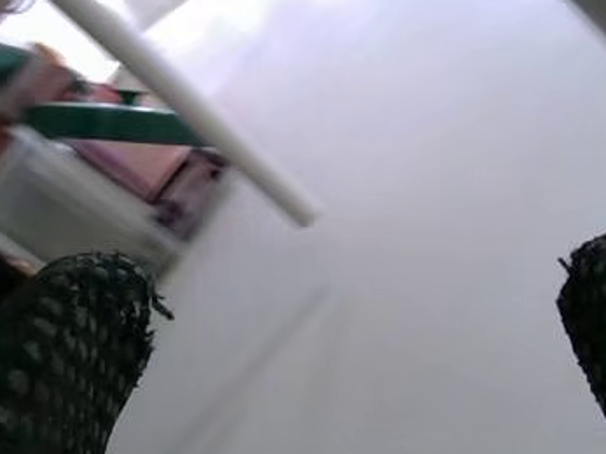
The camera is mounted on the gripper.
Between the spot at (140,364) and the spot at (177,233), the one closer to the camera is the spot at (140,364).
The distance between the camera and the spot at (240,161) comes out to 628 mm.
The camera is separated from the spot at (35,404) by 69 mm.
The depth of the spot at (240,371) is 654 mm.
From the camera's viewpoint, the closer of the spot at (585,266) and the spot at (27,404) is the spot at (27,404).
